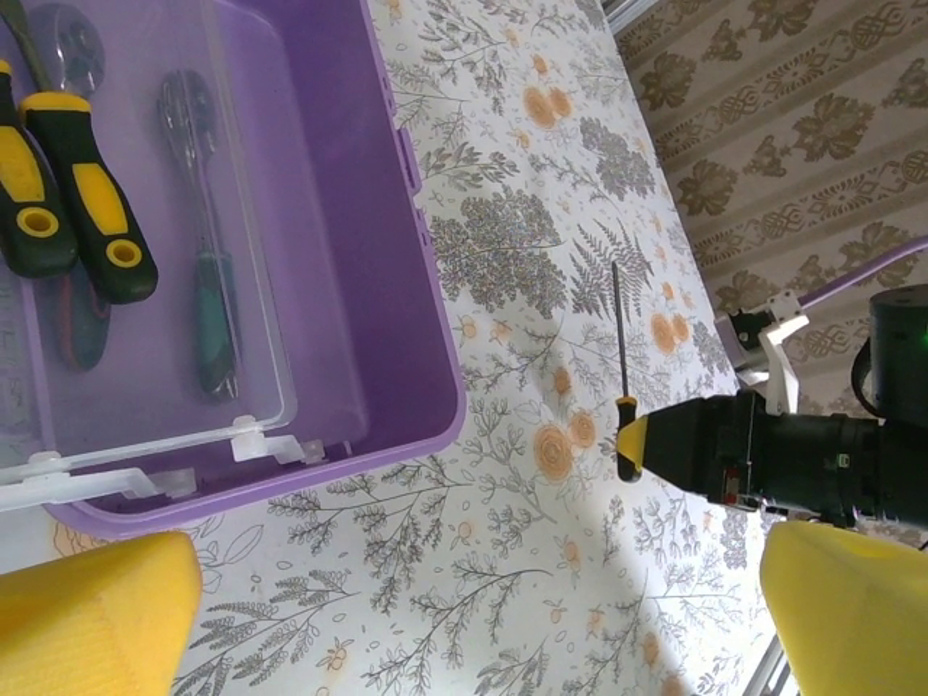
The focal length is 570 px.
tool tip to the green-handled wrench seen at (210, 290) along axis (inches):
6.1
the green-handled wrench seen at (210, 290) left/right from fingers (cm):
left 11.2
